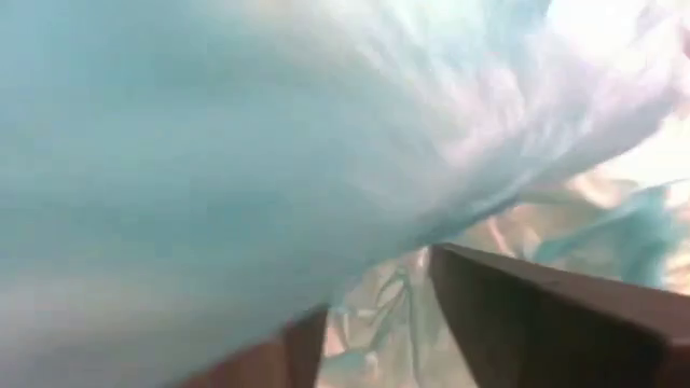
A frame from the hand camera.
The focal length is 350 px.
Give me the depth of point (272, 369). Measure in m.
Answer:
About 0.056 m
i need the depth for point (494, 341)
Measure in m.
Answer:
About 0.062 m
